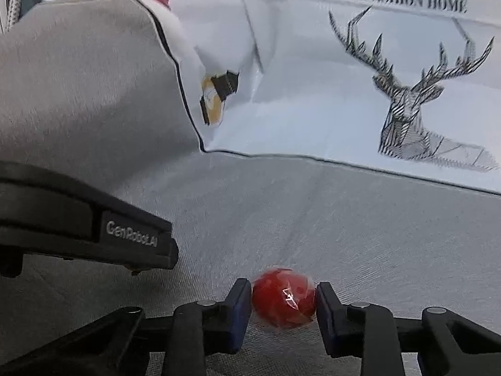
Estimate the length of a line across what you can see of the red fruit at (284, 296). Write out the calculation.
Physical size ≈ 2.6 cm
Edges: (284, 268), (284, 328)
Size in pixels = 328 − 268 = 60 px
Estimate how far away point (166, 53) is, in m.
0.272
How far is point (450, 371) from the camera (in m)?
0.058
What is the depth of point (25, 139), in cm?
16.8
